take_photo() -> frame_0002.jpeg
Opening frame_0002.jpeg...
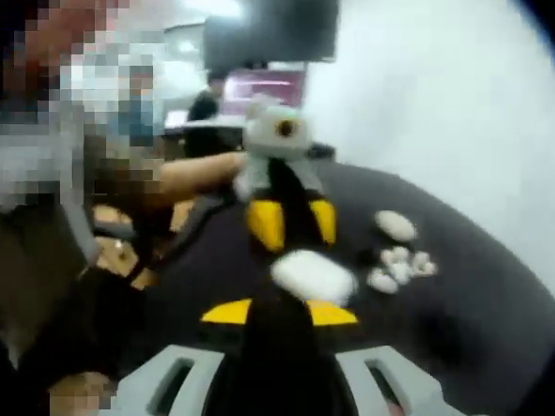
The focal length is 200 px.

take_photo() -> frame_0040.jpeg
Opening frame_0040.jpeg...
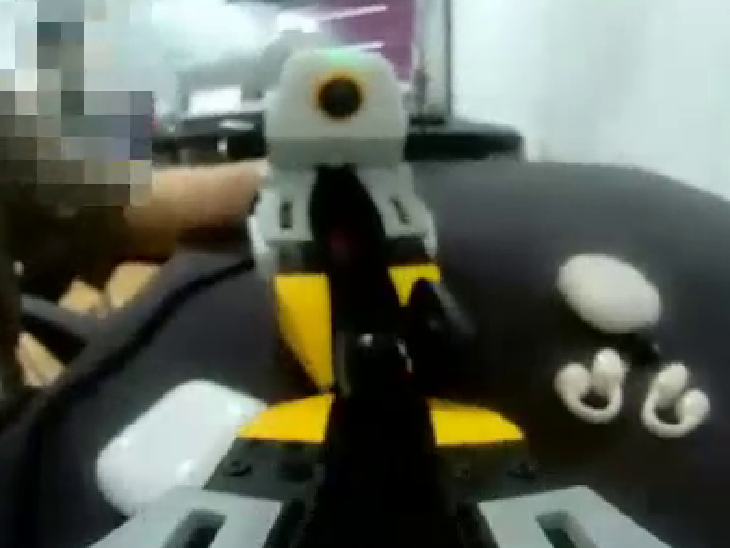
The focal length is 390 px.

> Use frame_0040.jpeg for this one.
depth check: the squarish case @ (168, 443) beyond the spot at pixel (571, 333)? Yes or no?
No.
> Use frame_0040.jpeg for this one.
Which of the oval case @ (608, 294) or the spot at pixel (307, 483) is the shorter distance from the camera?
The spot at pixel (307, 483).
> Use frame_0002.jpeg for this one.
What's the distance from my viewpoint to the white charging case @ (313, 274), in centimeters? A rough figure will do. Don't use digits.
Fourteen centimetres.
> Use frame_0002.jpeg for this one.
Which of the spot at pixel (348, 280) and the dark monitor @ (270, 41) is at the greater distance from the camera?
The dark monitor @ (270, 41).
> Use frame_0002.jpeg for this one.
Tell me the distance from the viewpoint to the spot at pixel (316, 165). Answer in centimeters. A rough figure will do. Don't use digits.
Sixty-three centimetres.
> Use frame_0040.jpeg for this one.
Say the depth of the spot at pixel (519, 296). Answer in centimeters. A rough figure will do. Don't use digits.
Twenty-two centimetres.
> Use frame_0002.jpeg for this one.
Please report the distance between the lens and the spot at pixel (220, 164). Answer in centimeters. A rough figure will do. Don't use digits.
Thirty-one centimetres.
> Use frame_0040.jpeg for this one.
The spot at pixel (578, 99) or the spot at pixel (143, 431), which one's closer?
The spot at pixel (143, 431).
